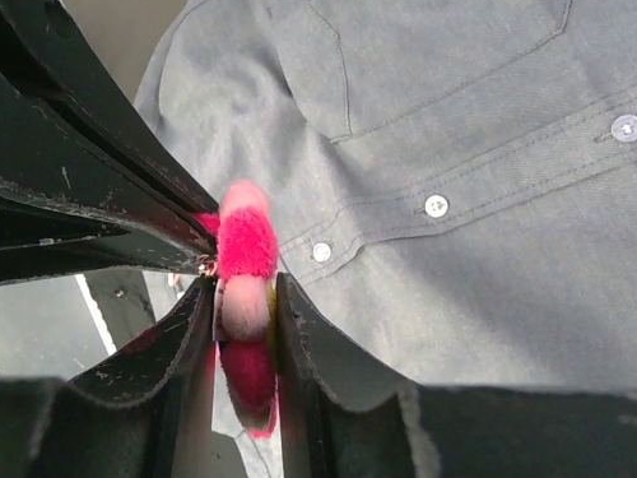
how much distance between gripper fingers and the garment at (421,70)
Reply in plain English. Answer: The garment lies roughly 170 mm from the fingertips.
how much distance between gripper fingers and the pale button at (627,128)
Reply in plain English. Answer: The pale button at (627,128) lies roughly 182 mm from the fingertips.
